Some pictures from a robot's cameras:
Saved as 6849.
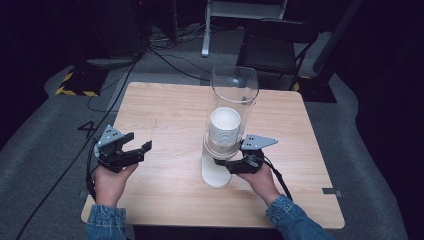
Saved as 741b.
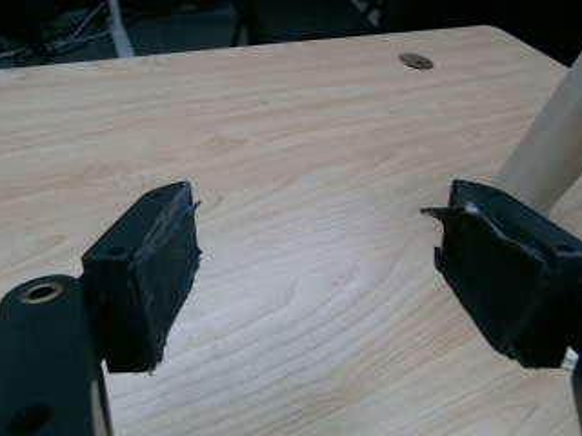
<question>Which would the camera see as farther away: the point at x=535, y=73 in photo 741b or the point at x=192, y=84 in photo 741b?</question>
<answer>The point at x=535, y=73 in photo 741b.</answer>
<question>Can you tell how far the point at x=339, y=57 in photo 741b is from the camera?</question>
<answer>20.4 inches.</answer>
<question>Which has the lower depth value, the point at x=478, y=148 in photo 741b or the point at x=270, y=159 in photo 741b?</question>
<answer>The point at x=270, y=159 in photo 741b.</answer>
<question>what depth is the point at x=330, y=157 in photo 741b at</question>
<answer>14.7 inches.</answer>
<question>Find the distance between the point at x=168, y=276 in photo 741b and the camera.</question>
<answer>3.5 inches.</answer>
